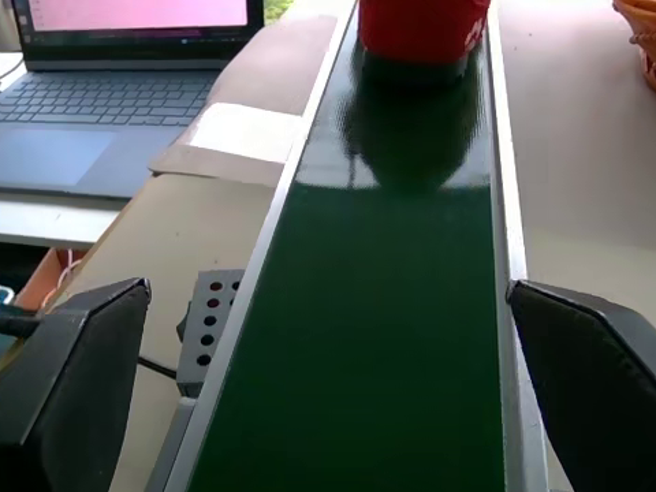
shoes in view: no
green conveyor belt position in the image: [388, 354]
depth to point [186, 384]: 17.0 cm
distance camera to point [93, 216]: 46.6 cm
